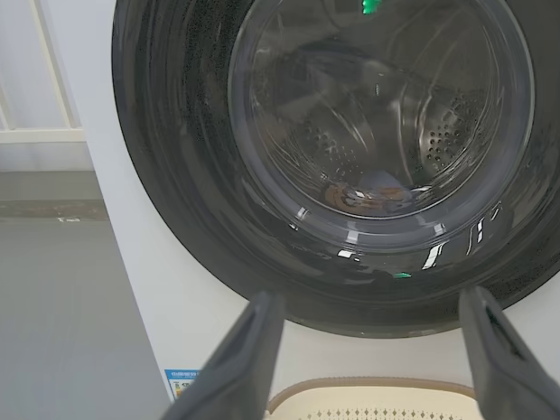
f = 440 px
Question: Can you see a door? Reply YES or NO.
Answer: YES.

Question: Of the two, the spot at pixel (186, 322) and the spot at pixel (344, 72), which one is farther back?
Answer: The spot at pixel (186, 322).

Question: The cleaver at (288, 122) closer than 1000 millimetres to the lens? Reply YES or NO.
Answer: No cleaver in this image.

